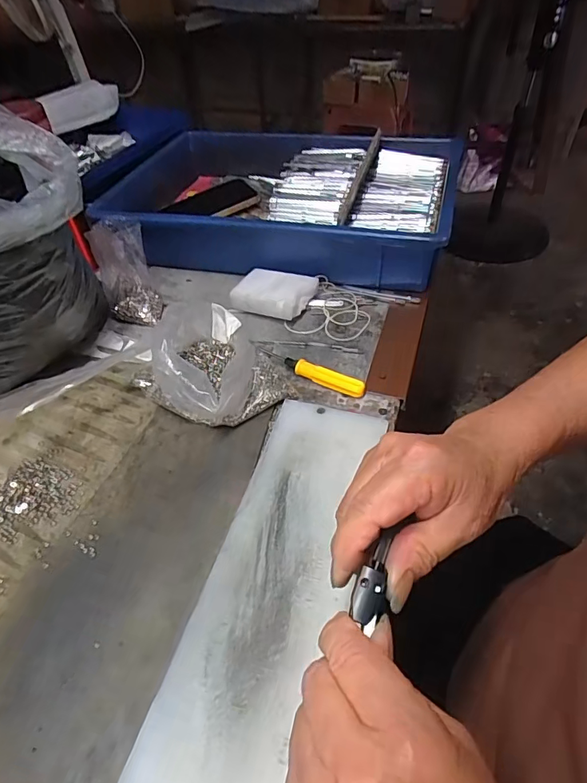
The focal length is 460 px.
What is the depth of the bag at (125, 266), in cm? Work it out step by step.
Edge pixels: (110, 220), (142, 325)
Physical size parallel to the image plane ≈ 12.1 cm
Apparent size = sqrt((142 - 110)^2 + (325 - 220)^2) = 110 px
Distance from the camera = focal length * physical size / apparent size = 460 * 12.1 / 110 = 50.6 cm
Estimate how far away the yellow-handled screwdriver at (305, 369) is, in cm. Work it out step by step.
Edge pixels: (259, 350), (365, 388)
Physical size parallel to the image plane ≈ 10.8 cm
Apparent size = sqrt((365 - 259)^2 + (388 - 350)^2) = 113 px
Distance from the camera = focal length * physical size / apparent size = 460 * 10.8 / 113 = 44.0 cm
